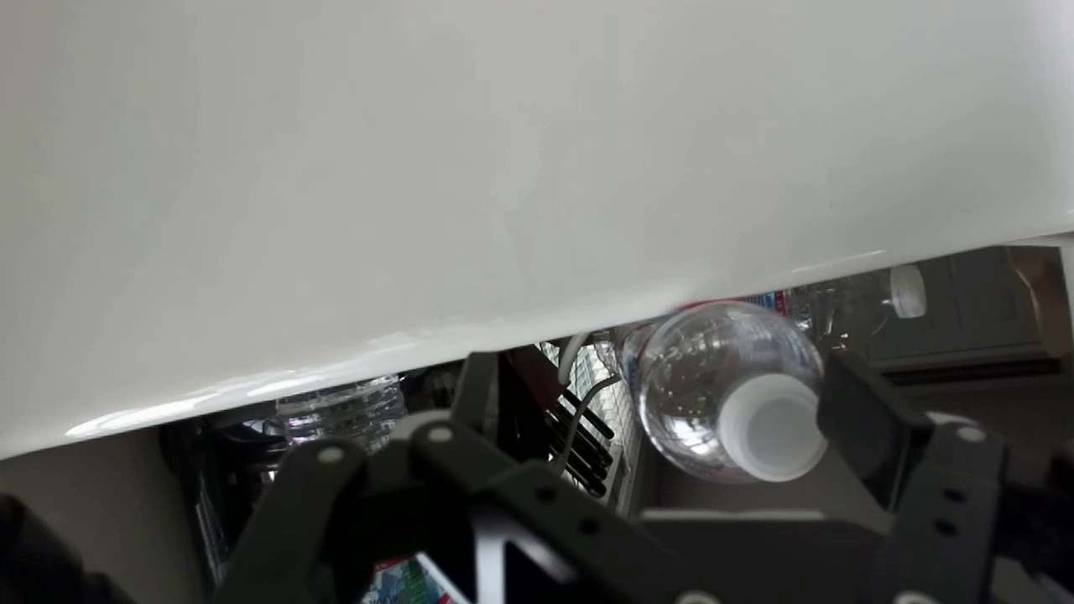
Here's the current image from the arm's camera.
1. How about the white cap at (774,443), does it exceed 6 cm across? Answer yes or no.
No.
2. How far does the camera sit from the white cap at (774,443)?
166 mm.
